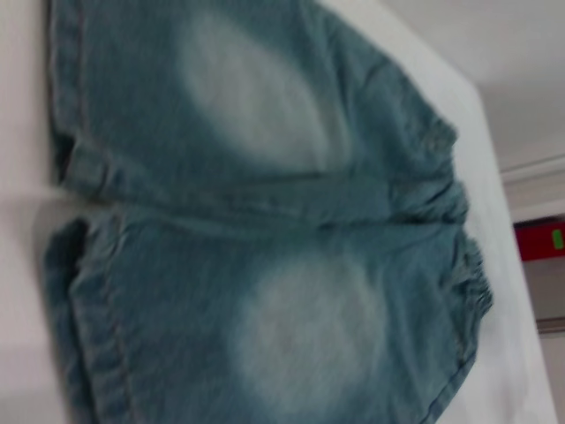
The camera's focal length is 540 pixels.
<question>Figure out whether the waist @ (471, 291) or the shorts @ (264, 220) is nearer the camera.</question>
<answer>shorts</answer>
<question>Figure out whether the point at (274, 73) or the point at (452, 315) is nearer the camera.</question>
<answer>point at (274, 73)</answer>
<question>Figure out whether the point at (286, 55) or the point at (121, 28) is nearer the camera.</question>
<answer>point at (121, 28)</answer>
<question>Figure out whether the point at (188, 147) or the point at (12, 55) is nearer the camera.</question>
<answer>point at (12, 55)</answer>
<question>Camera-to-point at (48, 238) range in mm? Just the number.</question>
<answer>199</answer>
